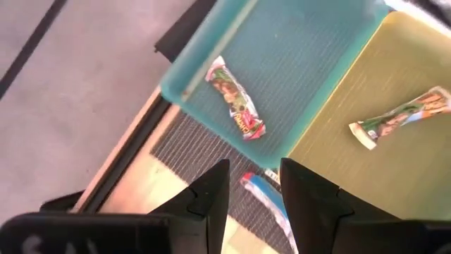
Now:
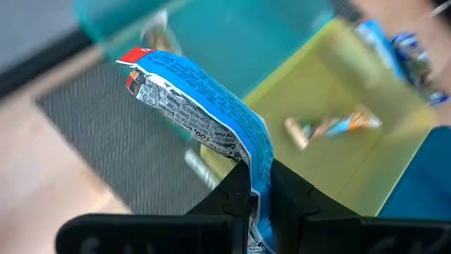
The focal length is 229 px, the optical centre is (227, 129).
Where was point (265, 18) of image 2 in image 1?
[313, 20]
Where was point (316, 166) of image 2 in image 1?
[386, 162]
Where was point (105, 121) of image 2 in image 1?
[197, 158]
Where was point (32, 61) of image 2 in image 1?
[140, 125]
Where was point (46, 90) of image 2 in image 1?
[154, 143]
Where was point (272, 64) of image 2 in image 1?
[327, 69]
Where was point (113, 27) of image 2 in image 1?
[184, 82]
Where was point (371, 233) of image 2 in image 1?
on the gripper
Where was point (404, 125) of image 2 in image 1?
out of view
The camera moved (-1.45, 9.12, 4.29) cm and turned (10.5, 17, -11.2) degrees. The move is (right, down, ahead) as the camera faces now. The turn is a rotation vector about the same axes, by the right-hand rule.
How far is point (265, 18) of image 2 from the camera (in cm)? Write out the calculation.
In image 1: (313, 20)
Lens distortion: small
Without the rotation = (313, 20) rotated by (-10.5, -17, 11.2) degrees = (252, 83)
Parallax in y = 83 - 18 = 65 px
Pixels from centre = 83 - 129 = -46 px
Depth = (focal length · move down - pixels from centre · move ahead) / parallax = (229 · 9.12 - (-46) · 4.29) / 65 = (2088.48 - (-197.34)) / 65 = 2285.82 / 65 = 35.2 cm
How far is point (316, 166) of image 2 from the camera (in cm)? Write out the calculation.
In image 1: (386, 162)
Lens distortion: small
Without the rotation = (386, 162) rotated by (-10.5, -17, 11.2) degrees = (294, 221)
Parallax in y = 221 - 166 = 55 px
Pixels from centre = 221 - 129 = 92 px
Depth = (focal length · move down - pixels from centre · move ahead) / parallax = (229 · 9.12 - 92 · 4.29) / 55 = (2088.48 - 394.68) / 55 = 1693.8 / 55 = 30.8 cm
